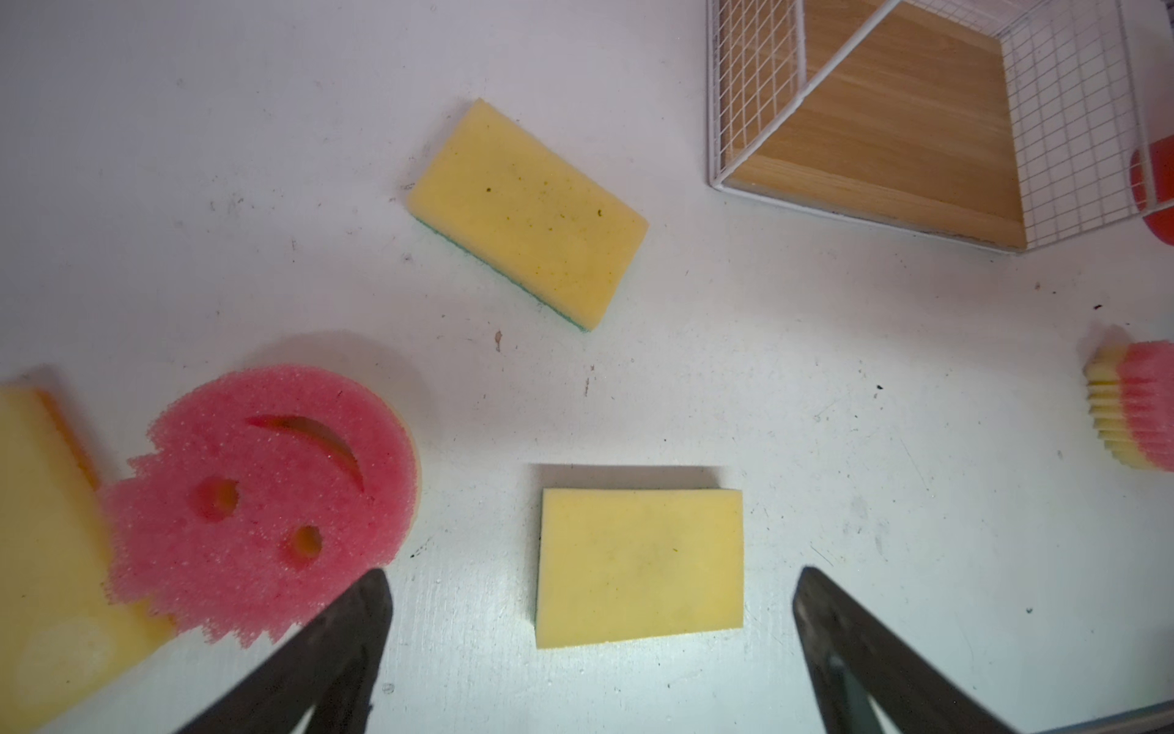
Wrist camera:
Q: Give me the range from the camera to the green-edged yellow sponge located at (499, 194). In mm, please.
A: 218
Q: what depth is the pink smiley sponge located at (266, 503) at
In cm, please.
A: 15.9
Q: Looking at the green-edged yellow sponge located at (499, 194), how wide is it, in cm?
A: 7.0
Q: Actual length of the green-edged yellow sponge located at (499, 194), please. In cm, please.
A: 11.3
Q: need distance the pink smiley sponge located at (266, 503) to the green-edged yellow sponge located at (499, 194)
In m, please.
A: 0.166
